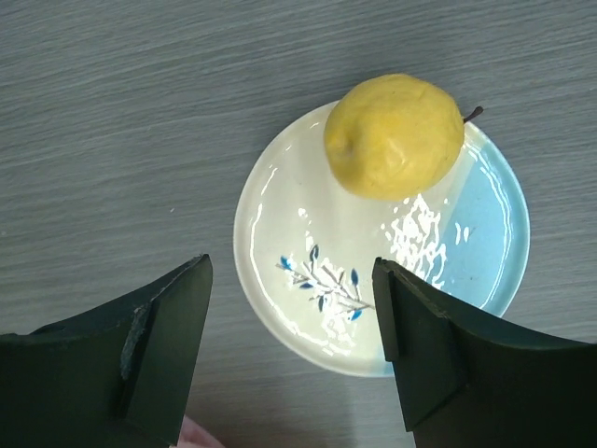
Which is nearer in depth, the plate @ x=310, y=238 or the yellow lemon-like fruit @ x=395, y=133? yellow lemon-like fruit
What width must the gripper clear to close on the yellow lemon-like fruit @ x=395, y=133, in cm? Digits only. 7.6
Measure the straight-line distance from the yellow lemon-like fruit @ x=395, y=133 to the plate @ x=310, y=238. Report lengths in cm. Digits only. 11.3
